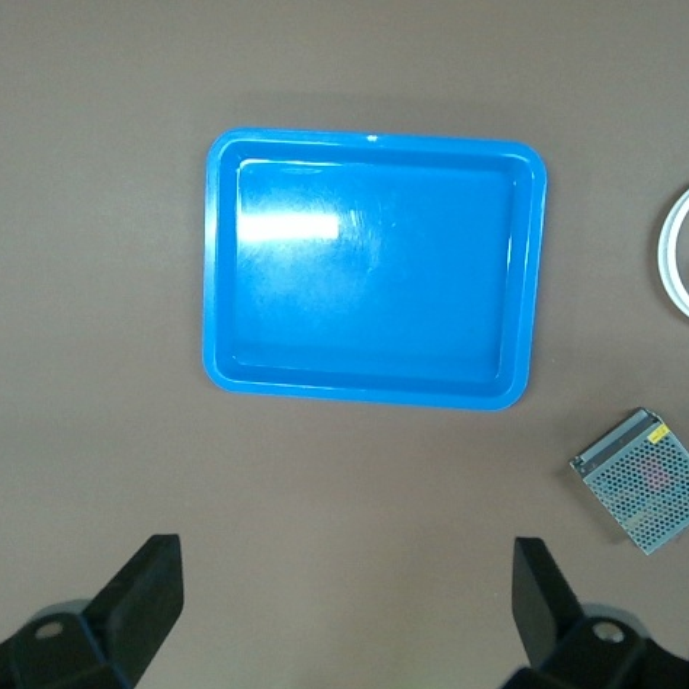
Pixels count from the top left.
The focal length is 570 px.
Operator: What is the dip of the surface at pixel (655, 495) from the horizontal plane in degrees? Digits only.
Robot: 6
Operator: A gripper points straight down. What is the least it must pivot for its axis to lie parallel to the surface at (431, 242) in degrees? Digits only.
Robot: 90
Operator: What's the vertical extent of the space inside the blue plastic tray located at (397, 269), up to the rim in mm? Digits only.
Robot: 28
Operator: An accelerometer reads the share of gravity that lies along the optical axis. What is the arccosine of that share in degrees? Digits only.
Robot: 9
